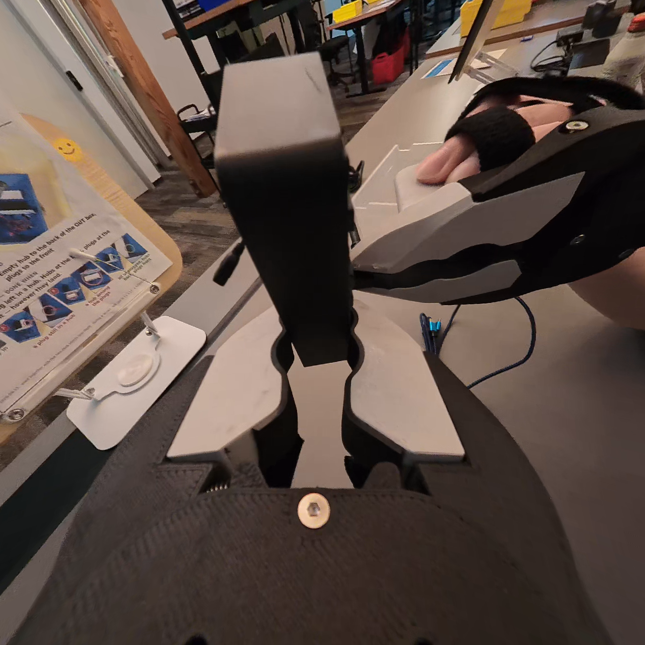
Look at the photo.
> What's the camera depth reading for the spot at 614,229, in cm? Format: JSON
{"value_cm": 12.0}
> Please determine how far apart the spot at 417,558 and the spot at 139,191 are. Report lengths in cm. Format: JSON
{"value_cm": 458.3}
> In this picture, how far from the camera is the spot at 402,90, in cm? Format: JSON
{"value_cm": 117.4}
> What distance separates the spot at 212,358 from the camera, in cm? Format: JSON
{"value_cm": 9.1}
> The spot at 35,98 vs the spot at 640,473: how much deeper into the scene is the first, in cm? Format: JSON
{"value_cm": 237.9}
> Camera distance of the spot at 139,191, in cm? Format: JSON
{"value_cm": 353.2}
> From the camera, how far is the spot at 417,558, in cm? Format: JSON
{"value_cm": 4.4}
